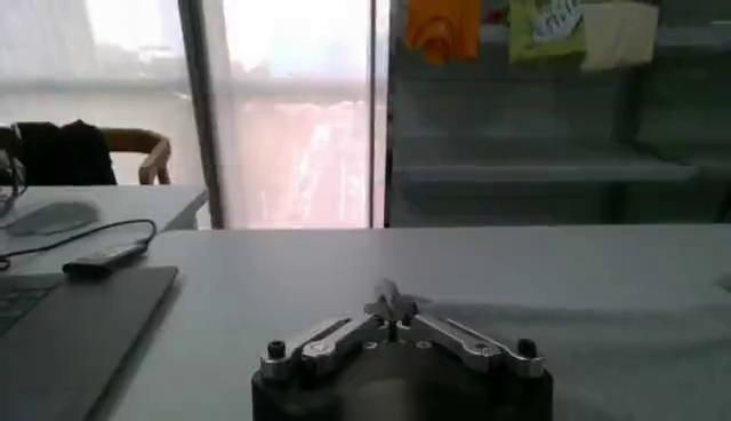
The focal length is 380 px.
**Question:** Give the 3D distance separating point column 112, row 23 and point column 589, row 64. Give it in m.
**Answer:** around 1.66 m

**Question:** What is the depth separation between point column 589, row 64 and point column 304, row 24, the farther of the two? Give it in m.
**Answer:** around 0.47 m

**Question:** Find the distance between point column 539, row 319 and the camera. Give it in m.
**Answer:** around 0.34 m

